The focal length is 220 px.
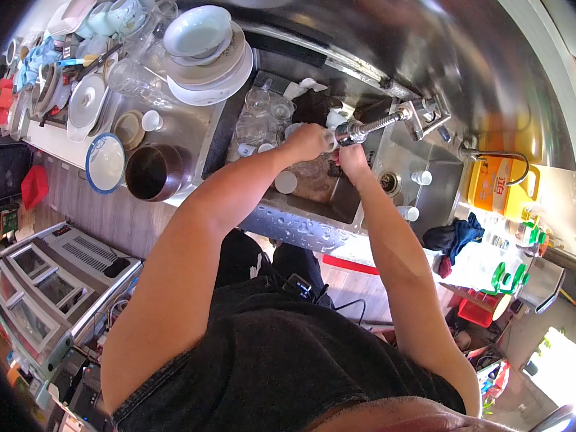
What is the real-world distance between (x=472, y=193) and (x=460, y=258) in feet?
0.857

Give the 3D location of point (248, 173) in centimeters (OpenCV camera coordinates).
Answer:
(-6.5, -6.8, 35.1)

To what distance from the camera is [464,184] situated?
610mm

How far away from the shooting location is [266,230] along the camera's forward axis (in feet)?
1.820

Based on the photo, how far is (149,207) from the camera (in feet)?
4.207

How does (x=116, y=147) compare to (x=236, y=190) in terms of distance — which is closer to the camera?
(x=236, y=190)

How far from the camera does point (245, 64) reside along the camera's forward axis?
0.432 metres

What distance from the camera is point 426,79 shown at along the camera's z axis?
438mm

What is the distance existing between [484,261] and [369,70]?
0.891 m

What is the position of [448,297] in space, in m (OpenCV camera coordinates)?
(2.023, 1.063, 2.151)

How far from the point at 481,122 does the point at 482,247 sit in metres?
0.528

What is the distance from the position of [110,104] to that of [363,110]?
0.816 m

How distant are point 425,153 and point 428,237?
347 millimetres

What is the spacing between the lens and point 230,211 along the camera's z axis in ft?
1.085

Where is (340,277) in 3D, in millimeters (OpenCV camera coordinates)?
(399, 472, 1625)

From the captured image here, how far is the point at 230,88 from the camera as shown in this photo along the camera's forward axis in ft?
1.465

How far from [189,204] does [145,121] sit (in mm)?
318

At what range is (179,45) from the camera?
0.262 m

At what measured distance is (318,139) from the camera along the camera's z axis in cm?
46.0
